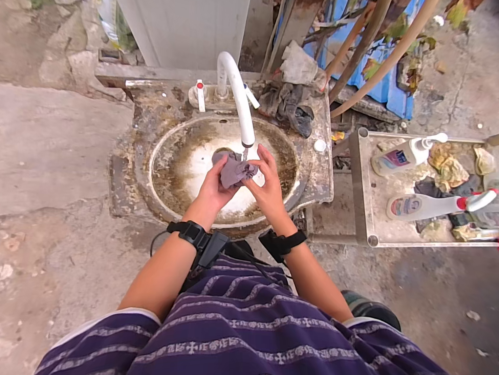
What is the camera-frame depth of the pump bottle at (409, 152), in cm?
74.3
